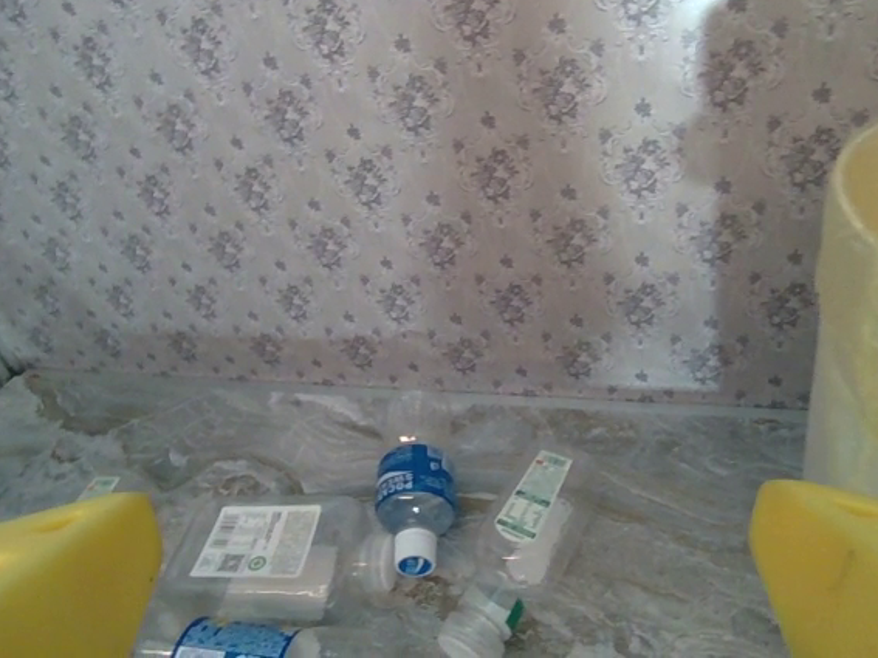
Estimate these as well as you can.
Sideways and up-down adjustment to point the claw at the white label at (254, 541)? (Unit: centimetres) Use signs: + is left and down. [14.5, 29.2]
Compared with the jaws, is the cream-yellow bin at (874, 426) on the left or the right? right
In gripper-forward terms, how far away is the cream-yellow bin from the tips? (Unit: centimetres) 10.5
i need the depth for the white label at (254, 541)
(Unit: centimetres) 45.0
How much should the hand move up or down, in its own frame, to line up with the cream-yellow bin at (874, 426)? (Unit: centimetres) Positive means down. 6.7
